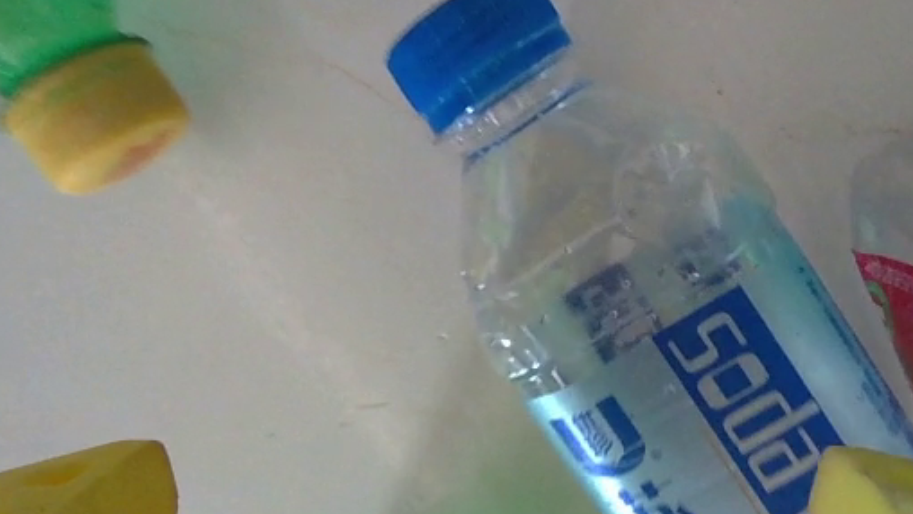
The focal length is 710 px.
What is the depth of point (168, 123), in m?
0.138
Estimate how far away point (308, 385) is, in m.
0.181
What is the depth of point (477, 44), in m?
0.119
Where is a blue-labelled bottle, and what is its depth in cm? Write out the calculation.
Pixel: (685, 387)
Endpoints: (527, 400), (792, 237)
Size in the image = √((792 - 527)² + (400 - 237)²) = 311 px
Actual size ≈ 5.1 cm
Depth = focal length · actual size / size in the image = 710 · 5.1 / 311 = 11.6 cm
